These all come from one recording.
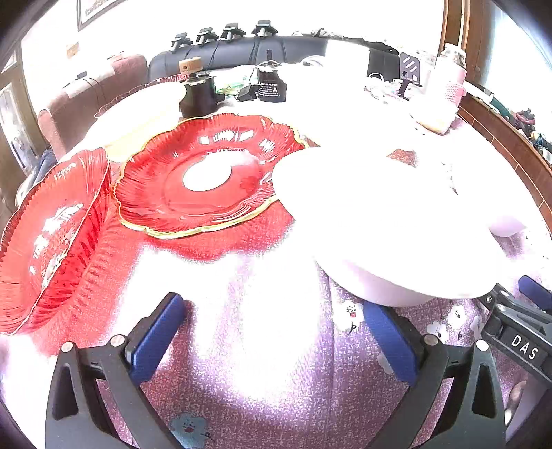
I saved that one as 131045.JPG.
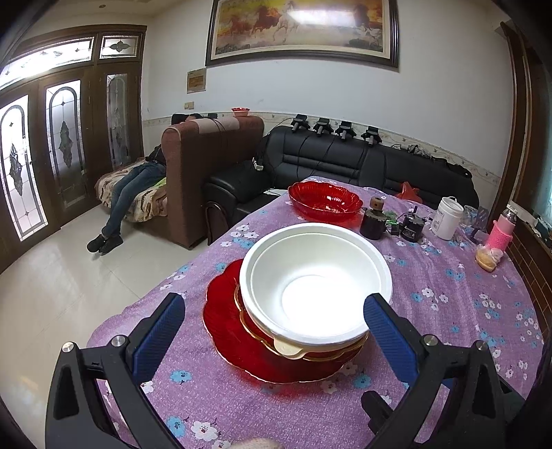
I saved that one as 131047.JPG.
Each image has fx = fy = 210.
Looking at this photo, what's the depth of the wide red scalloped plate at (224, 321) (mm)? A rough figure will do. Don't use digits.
two hundred forty-six millimetres
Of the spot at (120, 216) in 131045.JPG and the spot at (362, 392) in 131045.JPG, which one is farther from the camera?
the spot at (120, 216) in 131045.JPG
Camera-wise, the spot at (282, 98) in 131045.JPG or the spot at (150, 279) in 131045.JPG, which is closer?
the spot at (150, 279) in 131045.JPG
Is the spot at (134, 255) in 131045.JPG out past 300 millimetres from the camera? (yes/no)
no
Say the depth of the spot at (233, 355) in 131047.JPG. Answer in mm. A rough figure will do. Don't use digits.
one hundred ninety-three millimetres
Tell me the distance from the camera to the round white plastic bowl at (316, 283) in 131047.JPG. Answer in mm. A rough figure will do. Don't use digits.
two hundred forty-five millimetres
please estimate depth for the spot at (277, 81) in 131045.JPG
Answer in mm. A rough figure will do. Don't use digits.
two hundred forty-nine millimetres
